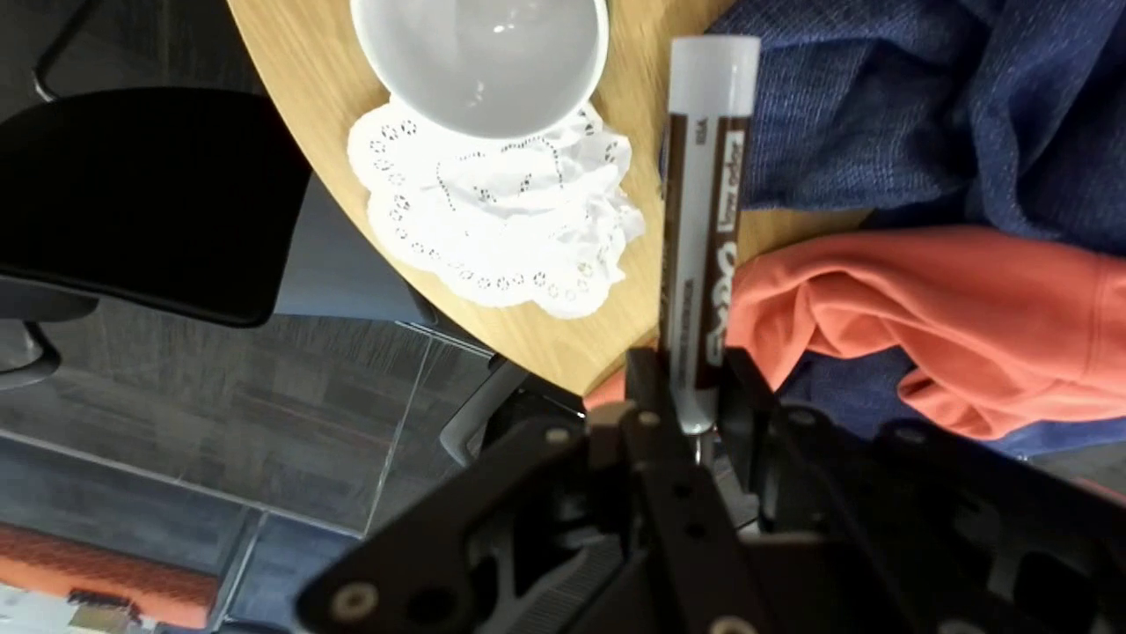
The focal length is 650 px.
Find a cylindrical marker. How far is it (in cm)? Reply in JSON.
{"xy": [713, 76], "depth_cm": 13.3}
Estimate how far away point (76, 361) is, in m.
2.56
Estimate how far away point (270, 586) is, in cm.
377.8
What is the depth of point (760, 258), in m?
0.49
